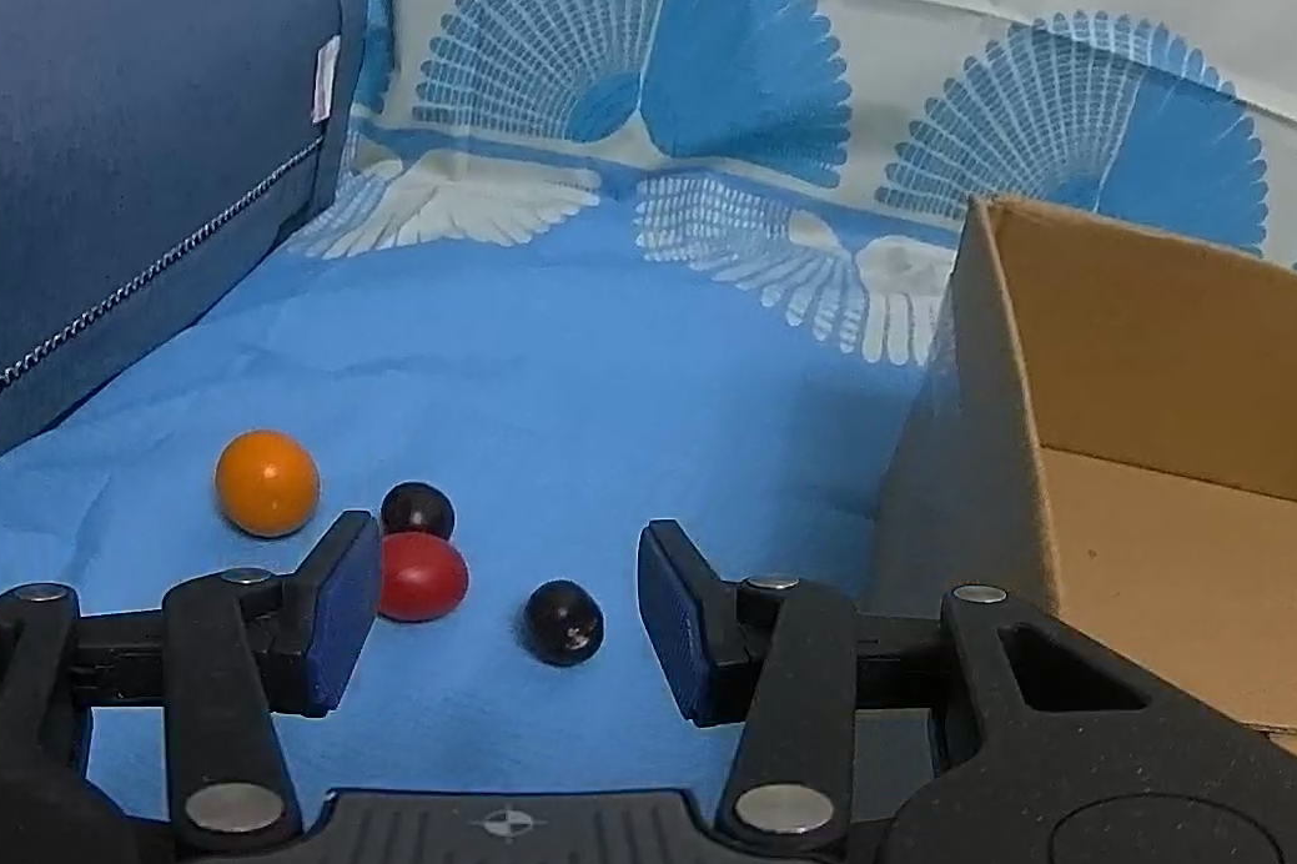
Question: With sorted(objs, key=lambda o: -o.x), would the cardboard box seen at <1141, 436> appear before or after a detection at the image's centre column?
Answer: before

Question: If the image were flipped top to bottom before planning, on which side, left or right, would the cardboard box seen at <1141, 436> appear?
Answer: right

